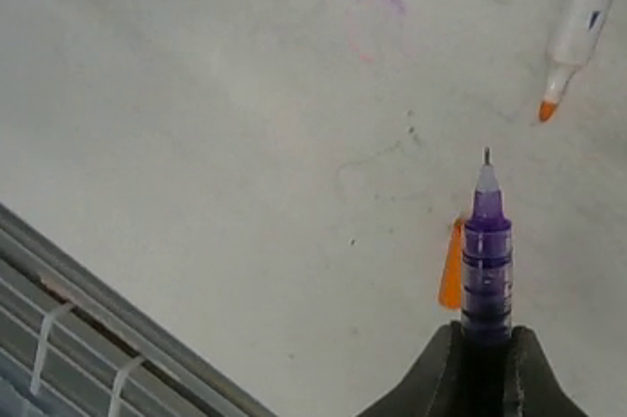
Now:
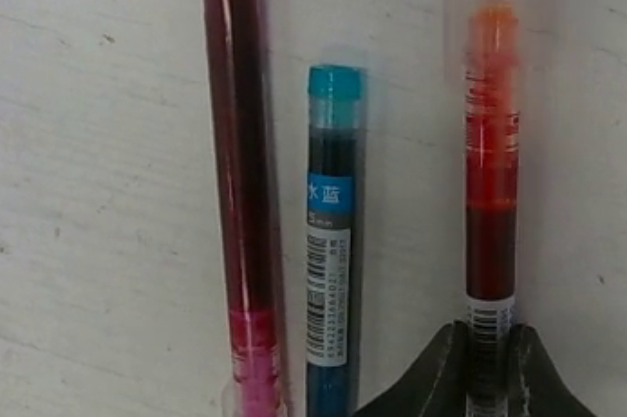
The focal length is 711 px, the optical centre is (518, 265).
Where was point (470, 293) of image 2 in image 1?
moved
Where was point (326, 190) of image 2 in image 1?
out of view
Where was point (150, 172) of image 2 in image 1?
out of view
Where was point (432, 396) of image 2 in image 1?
on the gripper
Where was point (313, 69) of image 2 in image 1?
out of view
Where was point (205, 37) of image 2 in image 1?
out of view
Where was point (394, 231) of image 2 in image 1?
out of view
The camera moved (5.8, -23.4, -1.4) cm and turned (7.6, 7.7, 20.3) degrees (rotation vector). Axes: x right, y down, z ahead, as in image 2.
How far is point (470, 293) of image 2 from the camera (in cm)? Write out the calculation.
Same point in image 1: it moved, so can't triangulate
Estimated depth ≈ 13.8 cm
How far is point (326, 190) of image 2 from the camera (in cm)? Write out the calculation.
Same point in image 1: out of view, so can't triangulate
Estimated depth ≈ 13.4 cm
